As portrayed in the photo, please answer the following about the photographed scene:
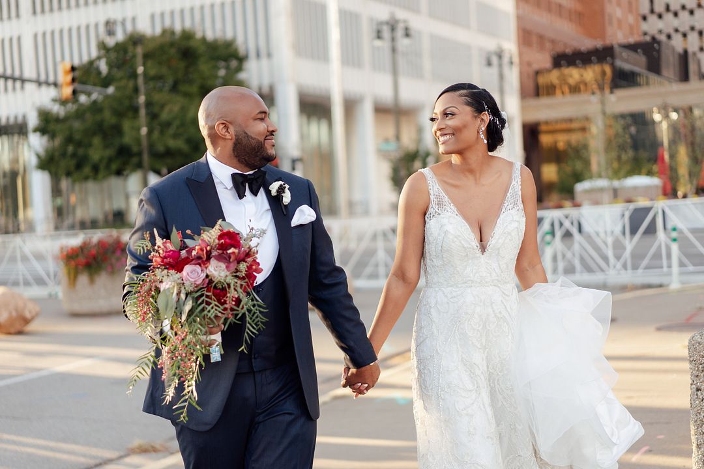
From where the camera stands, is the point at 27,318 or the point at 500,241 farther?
the point at 27,318

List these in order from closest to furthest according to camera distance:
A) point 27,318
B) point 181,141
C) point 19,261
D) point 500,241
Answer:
point 500,241 → point 27,318 → point 19,261 → point 181,141

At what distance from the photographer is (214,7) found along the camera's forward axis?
5097cm

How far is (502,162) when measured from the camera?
4.45m

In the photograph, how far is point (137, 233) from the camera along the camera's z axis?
352cm

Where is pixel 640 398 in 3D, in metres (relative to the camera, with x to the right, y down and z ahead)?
(2.22, 1.27, 7.21)

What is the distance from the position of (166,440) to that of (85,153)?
3831 centimetres

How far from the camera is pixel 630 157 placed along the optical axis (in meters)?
45.3

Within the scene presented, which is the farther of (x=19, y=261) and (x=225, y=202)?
(x=19, y=261)

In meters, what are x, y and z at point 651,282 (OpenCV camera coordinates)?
(5.18, 0.83, 16.20)

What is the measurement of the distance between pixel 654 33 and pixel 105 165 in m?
28.0

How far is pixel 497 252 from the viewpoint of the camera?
4.22 meters

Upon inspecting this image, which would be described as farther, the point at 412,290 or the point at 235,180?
the point at 412,290

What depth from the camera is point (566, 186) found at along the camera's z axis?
200 ft

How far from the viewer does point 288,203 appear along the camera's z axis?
3678 millimetres

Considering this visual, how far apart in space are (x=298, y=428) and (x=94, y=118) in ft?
134

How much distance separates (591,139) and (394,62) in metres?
10.9

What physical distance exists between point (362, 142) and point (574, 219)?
35565 mm

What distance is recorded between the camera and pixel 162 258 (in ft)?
10.6

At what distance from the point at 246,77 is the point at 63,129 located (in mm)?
10449

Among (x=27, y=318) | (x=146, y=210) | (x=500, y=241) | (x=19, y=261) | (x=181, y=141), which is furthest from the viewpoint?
(x=181, y=141)

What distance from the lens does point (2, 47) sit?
185ft

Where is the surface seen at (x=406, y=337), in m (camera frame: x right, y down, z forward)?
(0.66, 1.25, 11.34)
